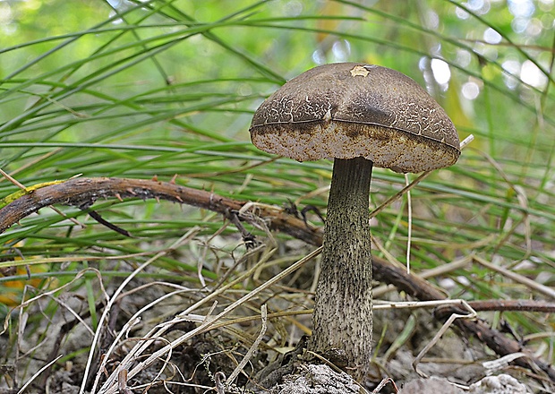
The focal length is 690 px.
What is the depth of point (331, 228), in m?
0.287
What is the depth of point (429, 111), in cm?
25.6
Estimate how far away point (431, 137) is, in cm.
25.2
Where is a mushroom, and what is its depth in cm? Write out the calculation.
Position in the image: (354, 146)
Edges: (344, 366), (357, 63)
Span in pixels = √((357 − 344)² + (366 − 63)²) = 303 px
Actual span ≈ 11.4 cm
Distance from the camera = focal length × actual span / span in pixels = 690 × 11.4 / 303 = 26.0 cm
